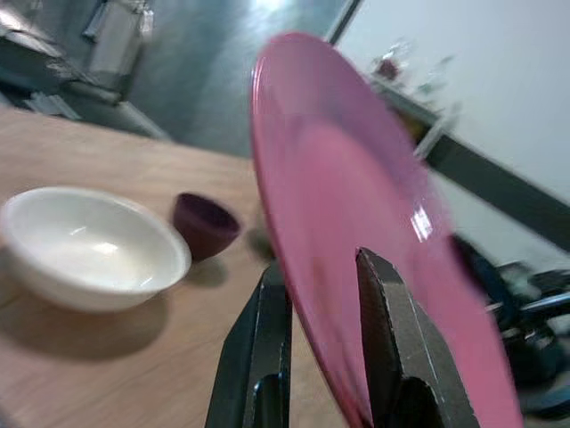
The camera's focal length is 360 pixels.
Estimate the real-world distance between the spot at (491, 325) and the white bowl located at (90, 244). [cm] Round it. Tell me briefly.
Approximately 35 cm.
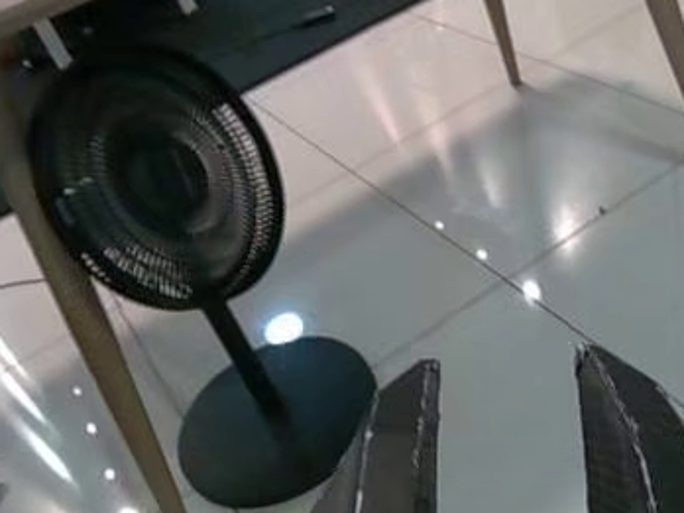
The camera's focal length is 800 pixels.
Estimate the real-world distance between the black fan located at (158, 179) and the spot at (179, 506). [cm] Round it. Tell me briefly.
Approximately 44 cm.
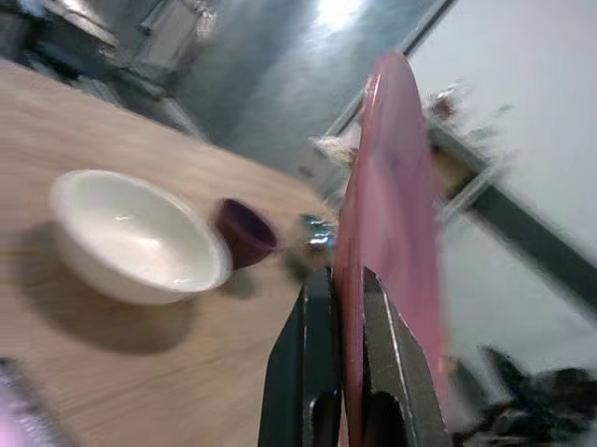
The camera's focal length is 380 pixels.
Estimate the real-world distance between the spot at (34, 330) and the white bowl located at (135, 237). [cm] Round it. Tell me briefly.
Approximately 15 cm.
